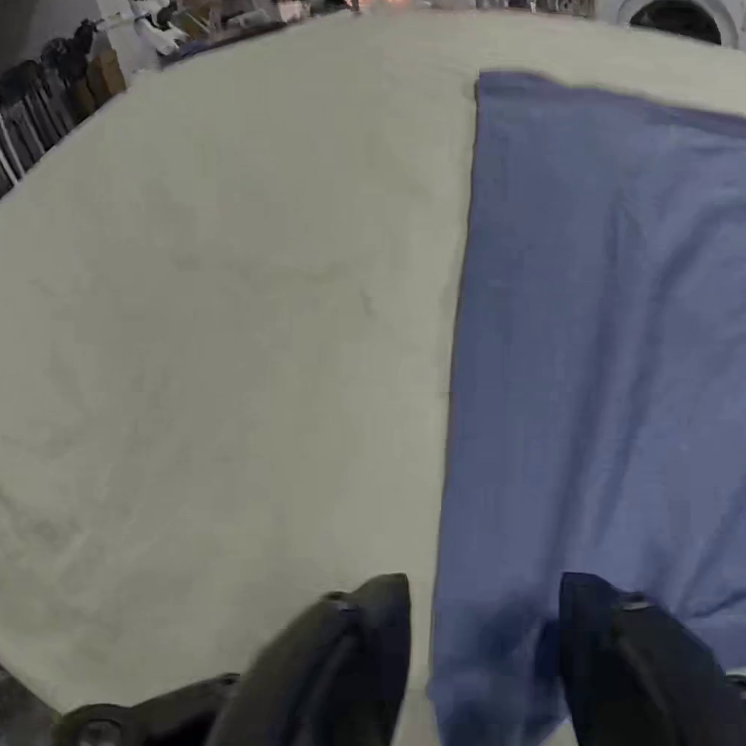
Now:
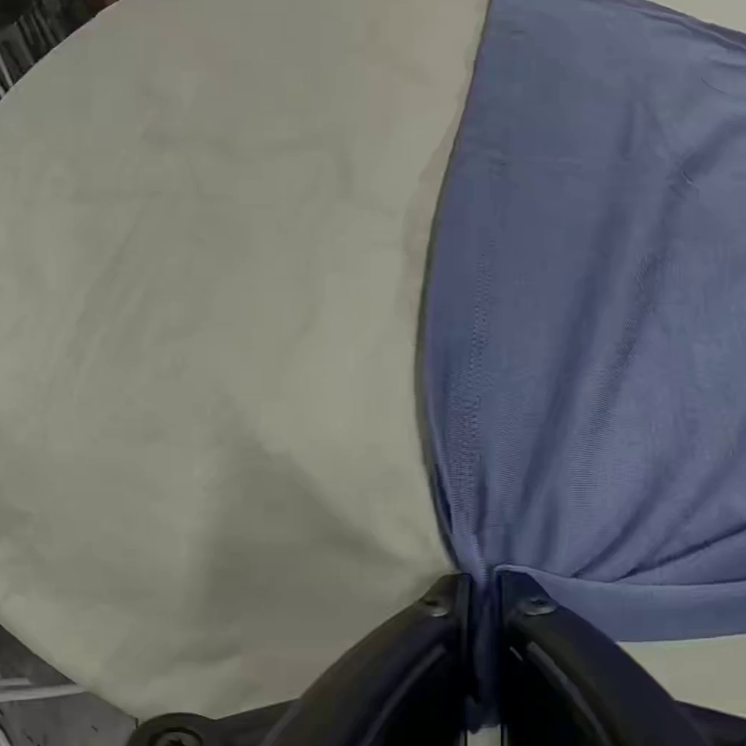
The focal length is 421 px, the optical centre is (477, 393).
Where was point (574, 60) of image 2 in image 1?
[559, 165]
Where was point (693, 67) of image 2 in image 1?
[668, 155]
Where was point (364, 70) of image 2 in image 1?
[367, 187]
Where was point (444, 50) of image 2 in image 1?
[439, 163]
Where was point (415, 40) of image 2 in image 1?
[412, 153]
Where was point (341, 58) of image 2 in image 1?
[344, 174]
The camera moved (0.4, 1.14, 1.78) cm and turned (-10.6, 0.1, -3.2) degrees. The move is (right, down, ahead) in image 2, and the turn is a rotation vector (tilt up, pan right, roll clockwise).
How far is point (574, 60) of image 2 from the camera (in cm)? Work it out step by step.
Same point in image 1: (559, 165)
Lens distortion: too large to triangulate
Depth ≈ 19.7 cm
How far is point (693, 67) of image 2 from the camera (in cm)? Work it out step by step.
Same point in image 1: (668, 155)
Lens distortion: too large to triangulate
Depth ≈ 21.5 cm
